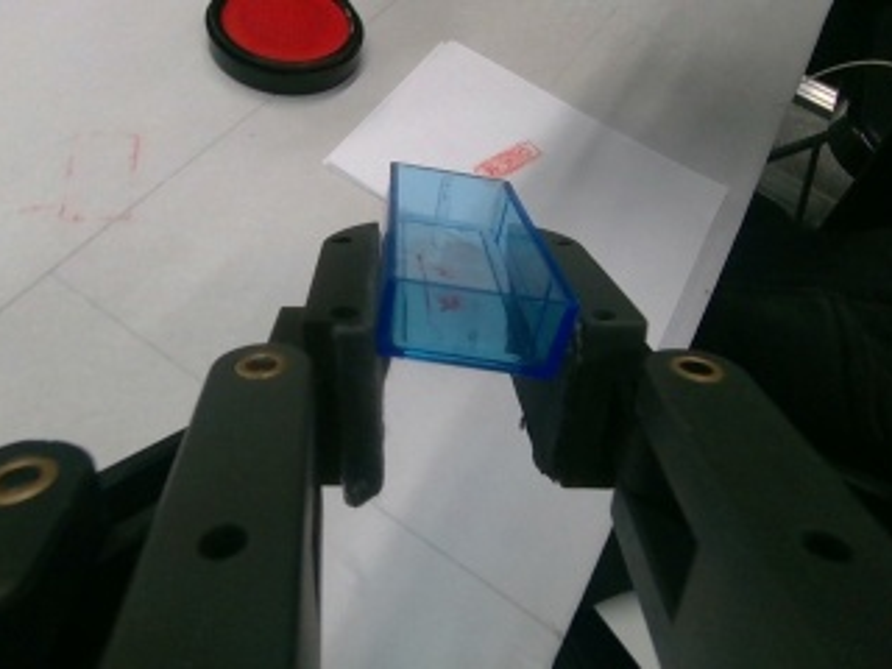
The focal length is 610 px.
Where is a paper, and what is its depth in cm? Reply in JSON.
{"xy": [464, 118], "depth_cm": 27.2}
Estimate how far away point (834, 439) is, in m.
0.22
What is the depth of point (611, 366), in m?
0.08
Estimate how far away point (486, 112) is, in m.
0.28
